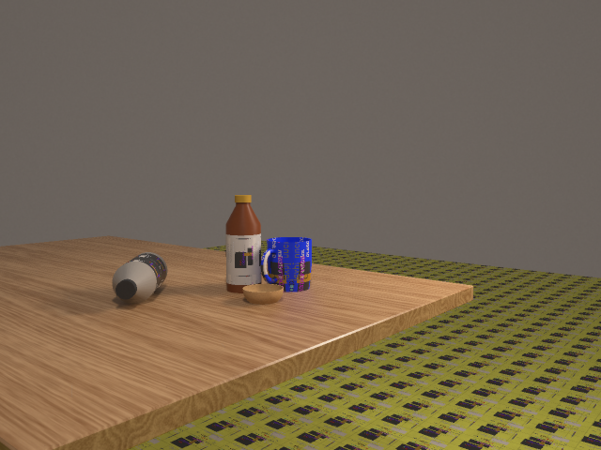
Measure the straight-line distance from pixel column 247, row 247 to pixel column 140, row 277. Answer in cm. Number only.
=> 19.4
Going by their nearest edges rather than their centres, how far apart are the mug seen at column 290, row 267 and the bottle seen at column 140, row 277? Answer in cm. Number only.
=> 17.5
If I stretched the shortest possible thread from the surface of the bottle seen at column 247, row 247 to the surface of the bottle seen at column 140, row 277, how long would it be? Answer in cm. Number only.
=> 11.1
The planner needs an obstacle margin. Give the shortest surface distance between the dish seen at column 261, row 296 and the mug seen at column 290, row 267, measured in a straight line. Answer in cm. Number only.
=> 1.6
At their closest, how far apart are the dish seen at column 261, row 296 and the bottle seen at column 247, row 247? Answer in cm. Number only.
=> 3.5
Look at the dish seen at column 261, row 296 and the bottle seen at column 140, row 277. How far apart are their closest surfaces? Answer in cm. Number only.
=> 14.5
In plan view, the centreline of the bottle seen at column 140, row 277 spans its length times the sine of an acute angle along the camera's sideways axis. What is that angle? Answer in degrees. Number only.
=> 4
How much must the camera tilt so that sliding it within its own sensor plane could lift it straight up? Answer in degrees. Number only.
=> 5
